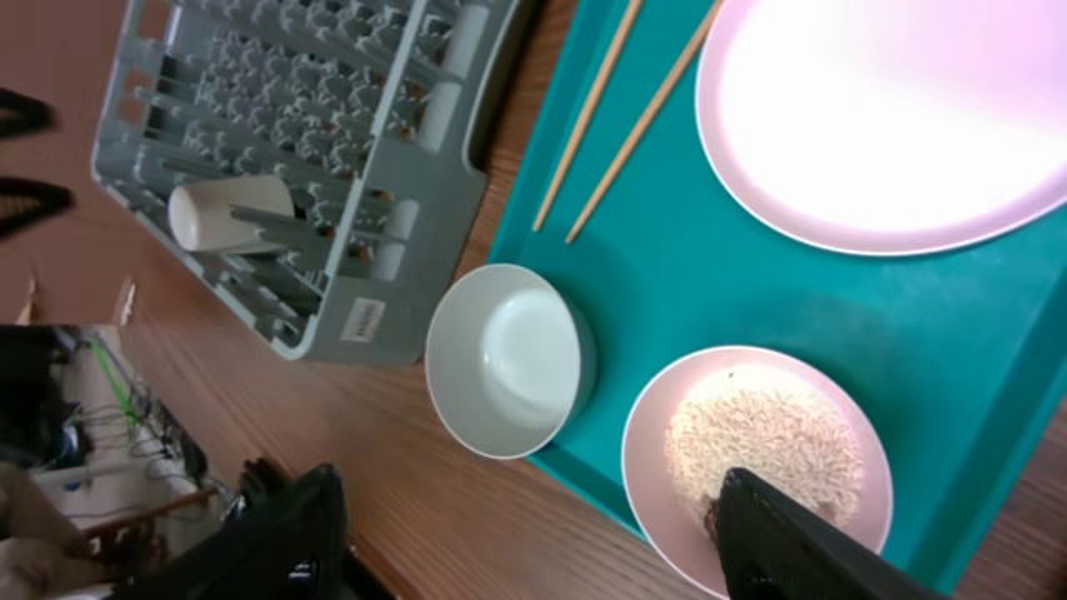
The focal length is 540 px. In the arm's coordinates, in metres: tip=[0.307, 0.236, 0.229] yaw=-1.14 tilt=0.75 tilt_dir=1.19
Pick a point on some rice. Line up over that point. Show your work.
Rice: pixel (754, 422)
Spot straight below the gripper: (761, 397)
Offset right in the image ~ -0.003 m
Offset up in the image ~ -0.014 m
Image right, in the arm's axes = (cos(yaw), sin(yaw)) = (cos(-1.14), sin(-1.14)) = (0.418, -0.909)
Image up, in the arm's axes = (-sin(yaw), cos(yaw)) = (0.909, 0.418)
Move = offset right * image right + offset up * image up = -0.003 * (0.418, -0.909) + (-0.014) * (0.909, 0.418) = (-0.014, -0.003) m
New position = tip + move = (0.307, 0.236) + (-0.014, -0.003) = (0.293, 0.233) m
Distance to move = sqrt((-0.014)**2 + (-0.003)**2) = 0.014 m
Lined up already (within 0.02 m)? 0.014 < 0.02, so yes
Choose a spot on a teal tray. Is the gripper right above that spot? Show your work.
Teal tray: pixel (931, 330)
Spot straight below the gripper: (761, 397)
Offset right in the image ~ 0.075 m
Offset up in the image ~ 0.034 m
Image right, in the arm's axes = (cos(yaw), sin(yaw)) = (cos(-1.14), sin(-1.14)) = (0.418, -0.909)
Image up, in the arm's axes = (-sin(yaw), cos(yaw)) = (0.909, 0.418)
Move = offset right * image right + offset up * image up = 0.075 * (0.418, -0.909) + 0.034 * (0.909, 0.418) = (0.062, -0.054) m
New position = tip + move = (0.307, 0.236) + (0.062, -0.054) = (0.369, 0.182) m
Distance to move = sqrt(0.062**2 + (-0.054)**2) = 0.082 m
Lined up (within 0.02 m)? 0.082 >= 0.02, so no
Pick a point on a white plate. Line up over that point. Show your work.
White plate: pixel (884, 105)
Spot straight below the gripper: (761, 397)
Offset right in the image ~ 0.061 m
Offset up in the image ~ 0.145 m
Image right, in the arm's axes = (cos(yaw), sin(yaw)) = (cos(-1.14), sin(-1.14)) = (0.418, -0.909)
Image up, in the arm's axes = (-sin(yaw), cos(yaw)) = (0.909, 0.418)
Move = offset right * image right + offset up * image up = 0.061 * (0.418, -0.909) + 0.145 * (0.909, 0.418) = (0.157, 0.005) m
New position = tip + move = (0.307, 0.236) + (0.157, 0.005) = (0.464, 0.241) m
Distance to move = sqrt(0.157**2 + 0.005**2) = 0.157 m
Lined up already (within 0.02 m)? 0.157 >= 0.02, so no
